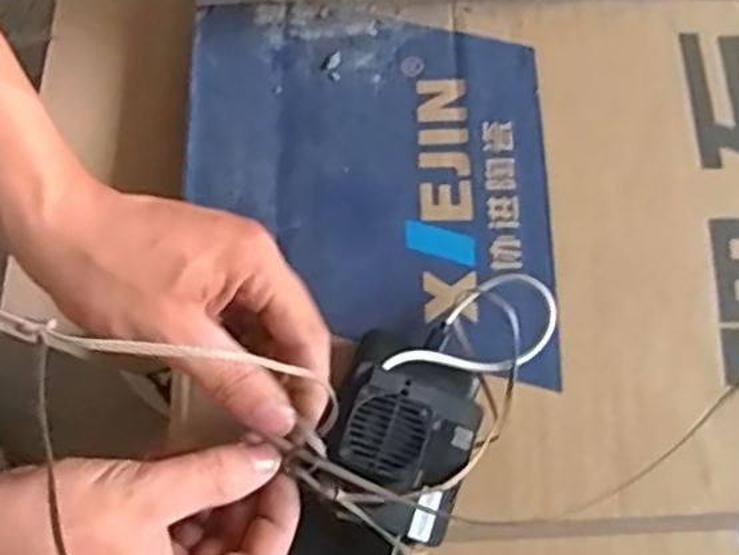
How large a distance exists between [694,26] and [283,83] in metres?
0.29

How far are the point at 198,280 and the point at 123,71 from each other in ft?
0.99

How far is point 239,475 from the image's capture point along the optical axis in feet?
1.24

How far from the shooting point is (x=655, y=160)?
0.52 metres

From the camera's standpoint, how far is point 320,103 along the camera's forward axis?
53.3 cm

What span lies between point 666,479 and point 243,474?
252mm

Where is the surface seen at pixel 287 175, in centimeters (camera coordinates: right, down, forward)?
(-5.3, -6.6, 51.6)

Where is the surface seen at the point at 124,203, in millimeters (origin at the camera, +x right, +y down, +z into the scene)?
(-109, -33, 356)

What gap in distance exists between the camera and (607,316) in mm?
496

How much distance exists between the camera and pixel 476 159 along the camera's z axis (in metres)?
0.52

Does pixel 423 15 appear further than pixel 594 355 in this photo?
Yes

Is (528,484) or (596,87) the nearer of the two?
(528,484)

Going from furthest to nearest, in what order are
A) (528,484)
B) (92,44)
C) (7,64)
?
(92,44) > (528,484) > (7,64)

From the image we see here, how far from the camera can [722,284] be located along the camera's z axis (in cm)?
49.6

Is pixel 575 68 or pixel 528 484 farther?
pixel 575 68

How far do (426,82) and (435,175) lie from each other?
2.77 inches

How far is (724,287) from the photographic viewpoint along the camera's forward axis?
49.7 centimetres

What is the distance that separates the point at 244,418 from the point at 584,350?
0.23 metres

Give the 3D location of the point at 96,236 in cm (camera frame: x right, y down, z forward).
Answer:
(-11.6, -1.7, 33.9)

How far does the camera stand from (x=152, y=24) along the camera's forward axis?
60.1 centimetres

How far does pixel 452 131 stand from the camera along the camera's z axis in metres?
0.52

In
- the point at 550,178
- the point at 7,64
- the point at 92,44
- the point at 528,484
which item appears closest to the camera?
the point at 7,64

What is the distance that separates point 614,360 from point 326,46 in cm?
28.4
